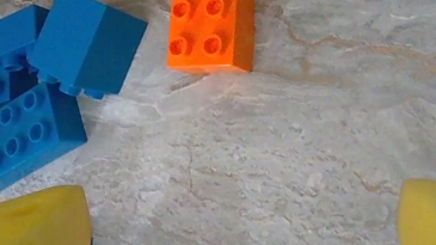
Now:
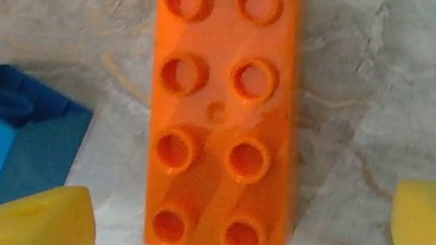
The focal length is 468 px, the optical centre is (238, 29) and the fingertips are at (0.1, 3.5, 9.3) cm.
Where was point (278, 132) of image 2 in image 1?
out of view
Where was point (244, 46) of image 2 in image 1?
out of view
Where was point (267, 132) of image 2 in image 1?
out of view
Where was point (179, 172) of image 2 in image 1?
[183, 20]
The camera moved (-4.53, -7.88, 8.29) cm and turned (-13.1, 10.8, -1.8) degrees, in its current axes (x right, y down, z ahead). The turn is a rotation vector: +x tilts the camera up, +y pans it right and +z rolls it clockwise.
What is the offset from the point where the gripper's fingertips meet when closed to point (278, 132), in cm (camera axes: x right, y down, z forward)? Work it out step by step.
Same point in image 1: out of view, so can't triangulate
Depth ≈ 9.7 cm
Right of the camera = (x − centre x) × depth ÷ focal length = (278 − 238) × 9.7 ÷ 468 = 0.8 cm
Down from the camera = (y − centre y) × depth ÷ focal length = (132 − 29) × 9.7 ÷ 468 = 2.1 cm
From the fingertips = (right, down, depth) − fingertips = (0.8, 2.1, 9.7) − (0.1, 3.5, 9.3) = (0.7, -1.4, 0.4) cm
Between the fingers? maybe
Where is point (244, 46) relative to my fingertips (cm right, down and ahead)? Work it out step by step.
Same point in image 1: out of view, so can't triangulate
Depth ≈ 9.9 cm
Right of the camera = (x − centre x) × depth ÷ focal length = (244 − 238) × 9.9 ÷ 468 = 0.1 cm
Down from the camera = (y − centre y) × depth ÷ focal length = (46 − 29) × 9.9 ÷ 468 = 0.4 cm
From the fingertips = (right, down, depth) − fingertips = (0.1, 0.4, 9.9) − (0.1, 3.5, 9.3) = (0.0, -3.1, 0.6) cm
Between the fingers? no
